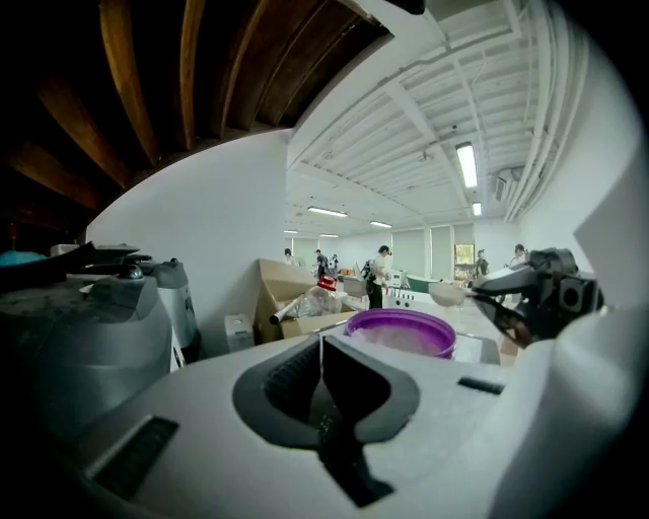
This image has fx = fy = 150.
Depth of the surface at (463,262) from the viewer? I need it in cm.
Maybe 402 centimeters.
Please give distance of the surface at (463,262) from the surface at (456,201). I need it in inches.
That's roughly 91 inches.
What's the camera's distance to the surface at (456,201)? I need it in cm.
Close to 297 centimeters.
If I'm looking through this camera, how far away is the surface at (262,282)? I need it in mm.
The surface at (262,282) sits about 1078 millimeters away.
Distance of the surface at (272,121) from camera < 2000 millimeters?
yep
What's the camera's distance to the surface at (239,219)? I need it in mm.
Looks like 1157 millimeters.
